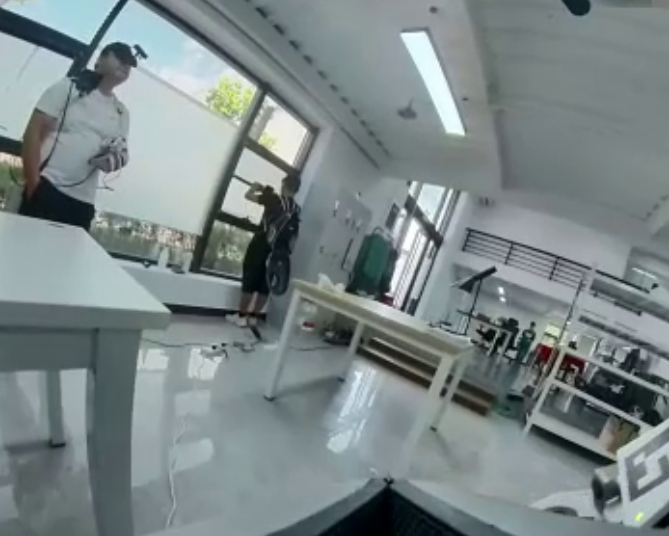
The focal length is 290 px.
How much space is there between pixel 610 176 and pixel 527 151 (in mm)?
914

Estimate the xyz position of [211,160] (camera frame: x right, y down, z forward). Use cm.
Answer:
(-125.4, -111.1, 294.5)

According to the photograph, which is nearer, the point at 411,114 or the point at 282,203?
the point at 411,114

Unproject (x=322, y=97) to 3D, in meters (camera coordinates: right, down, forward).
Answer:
(-0.169, -1.943, 3.234)

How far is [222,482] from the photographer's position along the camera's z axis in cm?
85.5

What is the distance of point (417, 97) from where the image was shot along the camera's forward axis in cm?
282.9

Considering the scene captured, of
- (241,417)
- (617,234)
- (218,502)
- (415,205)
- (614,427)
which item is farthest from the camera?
(415,205)

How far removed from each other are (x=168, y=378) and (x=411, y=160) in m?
4.037

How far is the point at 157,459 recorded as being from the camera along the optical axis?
0.856 metres

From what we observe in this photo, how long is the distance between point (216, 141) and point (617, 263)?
6160 millimetres

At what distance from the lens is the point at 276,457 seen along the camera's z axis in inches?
43.11

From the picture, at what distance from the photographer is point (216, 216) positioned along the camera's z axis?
3107 millimetres

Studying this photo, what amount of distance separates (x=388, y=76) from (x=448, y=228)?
10.100 ft

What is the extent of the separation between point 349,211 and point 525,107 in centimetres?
216.3

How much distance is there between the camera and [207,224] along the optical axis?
9.986ft

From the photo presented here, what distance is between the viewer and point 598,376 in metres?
3.089

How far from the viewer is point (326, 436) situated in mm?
1389

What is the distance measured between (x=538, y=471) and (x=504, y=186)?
3307 millimetres

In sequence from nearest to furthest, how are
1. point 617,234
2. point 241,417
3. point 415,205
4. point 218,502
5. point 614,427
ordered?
point 218,502
point 241,417
point 614,427
point 617,234
point 415,205

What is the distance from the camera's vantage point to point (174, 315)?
2.578 metres

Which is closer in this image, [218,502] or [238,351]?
[218,502]

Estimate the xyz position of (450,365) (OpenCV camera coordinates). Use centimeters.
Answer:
(50.3, 41.5, 114.4)

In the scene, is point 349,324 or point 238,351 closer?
point 238,351
